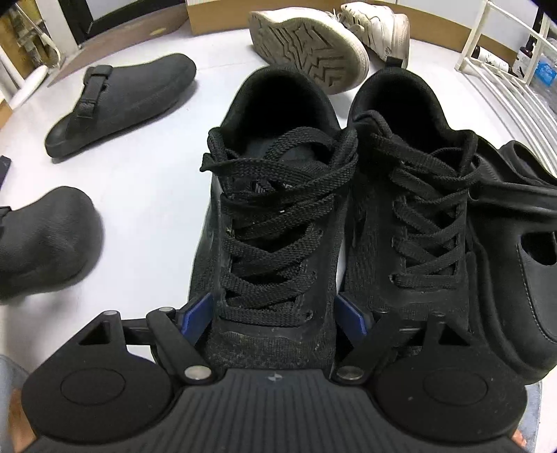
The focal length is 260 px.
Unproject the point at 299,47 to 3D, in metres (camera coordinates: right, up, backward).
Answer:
(0.030, 0.245, -0.271)

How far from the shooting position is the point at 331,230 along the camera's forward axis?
121 mm

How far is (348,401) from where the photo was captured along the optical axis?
0.05 meters

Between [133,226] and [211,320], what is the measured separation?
18.1 centimetres

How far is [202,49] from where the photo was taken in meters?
0.43

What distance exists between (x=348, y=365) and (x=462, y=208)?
0.404ft

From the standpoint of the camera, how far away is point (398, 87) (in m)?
0.18

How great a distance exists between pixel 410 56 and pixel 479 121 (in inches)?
8.50

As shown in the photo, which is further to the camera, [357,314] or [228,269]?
[228,269]

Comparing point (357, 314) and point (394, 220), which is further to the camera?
point (394, 220)

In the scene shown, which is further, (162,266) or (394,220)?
(162,266)

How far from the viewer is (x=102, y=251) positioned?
234 mm

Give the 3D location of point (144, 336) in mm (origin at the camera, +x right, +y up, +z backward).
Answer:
(-46, -35, -76)

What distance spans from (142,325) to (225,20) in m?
0.66

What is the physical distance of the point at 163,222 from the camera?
0.24 metres

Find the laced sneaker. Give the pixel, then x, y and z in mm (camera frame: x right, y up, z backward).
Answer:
(275, 223), at (-1, 6, -118)

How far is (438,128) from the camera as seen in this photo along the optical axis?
177 millimetres

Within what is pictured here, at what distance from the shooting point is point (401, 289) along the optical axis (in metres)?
0.13
